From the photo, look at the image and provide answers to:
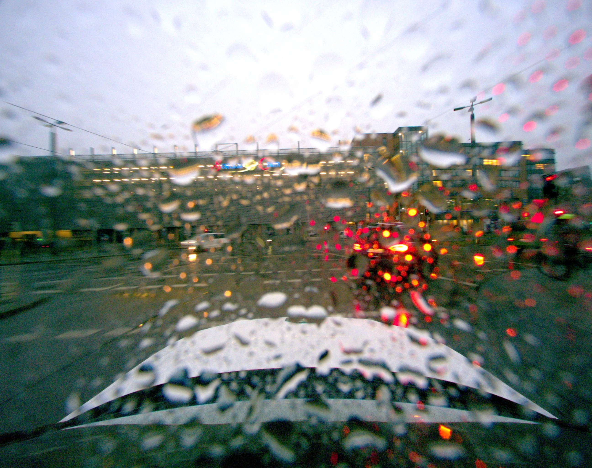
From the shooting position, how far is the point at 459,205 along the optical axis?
6292 cm

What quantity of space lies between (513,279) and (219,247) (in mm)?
23711

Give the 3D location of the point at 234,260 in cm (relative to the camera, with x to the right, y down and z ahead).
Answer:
(-361, 154, 1228)

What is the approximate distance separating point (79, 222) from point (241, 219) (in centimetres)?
4154

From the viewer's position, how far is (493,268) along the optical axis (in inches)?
328

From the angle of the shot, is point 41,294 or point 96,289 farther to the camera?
point 96,289

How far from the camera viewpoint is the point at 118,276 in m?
8.30

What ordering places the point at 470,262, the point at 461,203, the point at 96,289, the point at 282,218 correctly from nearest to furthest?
the point at 96,289 < the point at 470,262 < the point at 282,218 < the point at 461,203

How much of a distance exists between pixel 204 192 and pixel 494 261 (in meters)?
58.3

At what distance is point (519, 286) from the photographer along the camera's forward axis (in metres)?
5.64

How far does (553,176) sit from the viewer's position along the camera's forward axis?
21.7 m

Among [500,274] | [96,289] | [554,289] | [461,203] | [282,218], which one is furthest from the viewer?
[461,203]

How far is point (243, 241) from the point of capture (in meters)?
53.0

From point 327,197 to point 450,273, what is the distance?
49.9 metres

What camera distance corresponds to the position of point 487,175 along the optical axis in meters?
64.5

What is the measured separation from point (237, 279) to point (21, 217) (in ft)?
83.4

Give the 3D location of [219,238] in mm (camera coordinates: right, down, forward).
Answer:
(-9006, 674, 24716)

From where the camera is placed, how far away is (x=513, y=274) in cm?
724

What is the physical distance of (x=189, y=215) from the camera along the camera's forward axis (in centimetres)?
5614

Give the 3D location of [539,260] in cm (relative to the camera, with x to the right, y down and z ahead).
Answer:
(744, 86, 690)

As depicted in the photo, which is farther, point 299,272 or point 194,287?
point 299,272

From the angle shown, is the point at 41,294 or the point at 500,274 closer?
the point at 41,294

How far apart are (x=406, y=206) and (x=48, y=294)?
23.8m
